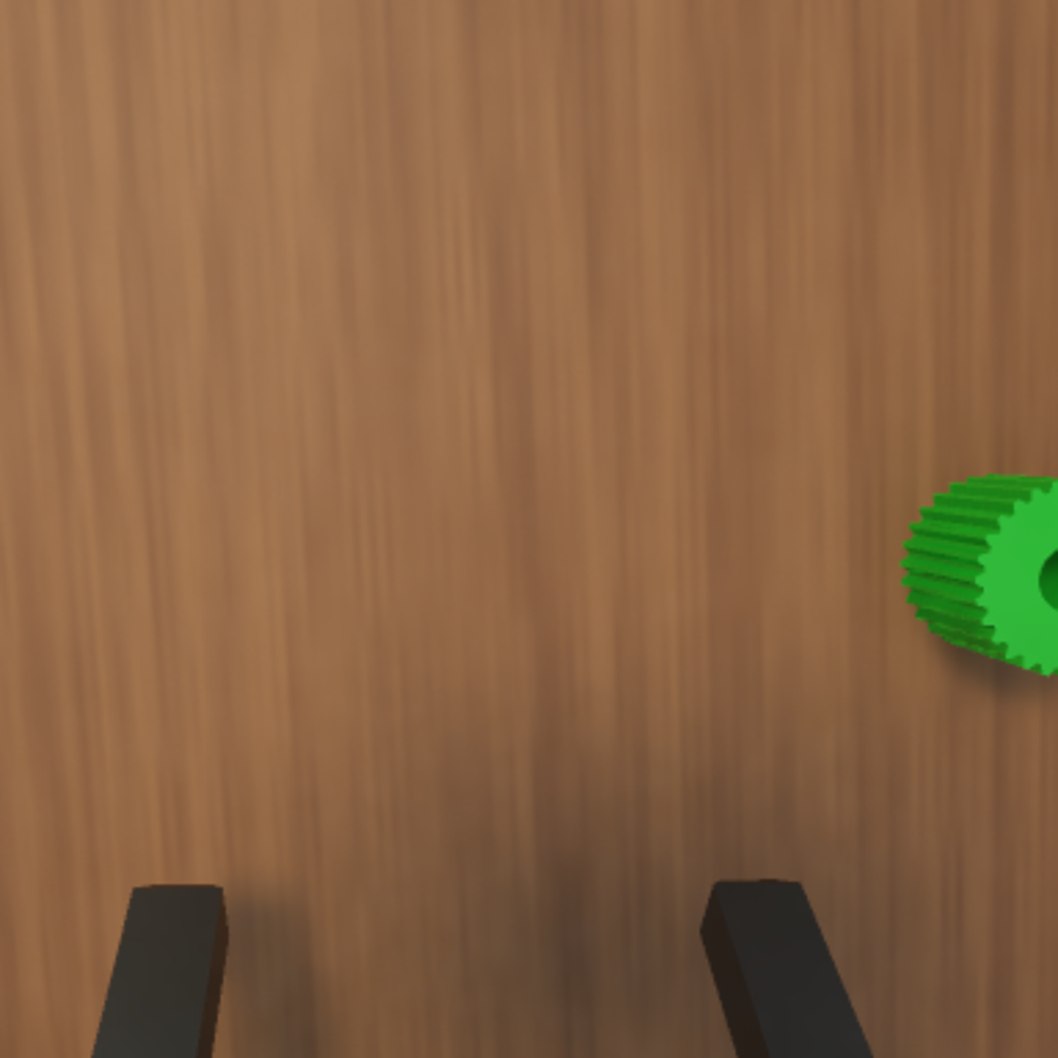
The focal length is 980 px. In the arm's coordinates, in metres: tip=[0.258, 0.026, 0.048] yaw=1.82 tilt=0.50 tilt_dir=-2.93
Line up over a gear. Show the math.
Gear: pixel (998, 566)
Where the gripper would land: (449, 822)
Gap right in the image ≈ 0.065 m
Gap up in the image ≈ 0.038 m
Image right, in the arm's axes = (cos(yaw), sin(yaw)) = (cos(1.82), sin(1.82)) = (-0.247, 0.969)
Image up, in the arm's axes = (-sin(yaw), cos(yaw)) = (-0.969, -0.247)
Move = gap right * image right + gap up * image up = 0.065 * (-0.247, 0.969) + 0.038 * (-0.969, -0.247) = (-0.053, 0.054) m
New position = tip + move = (0.258, 0.026) + (-0.053, 0.054) = (0.205, 0.080) m
Distance to move = sqrt((-0.053)^2 + 0.054^2) = 0.076 m
Already lined up (within 0.02 m)? 0.076 >= 0.02, so no
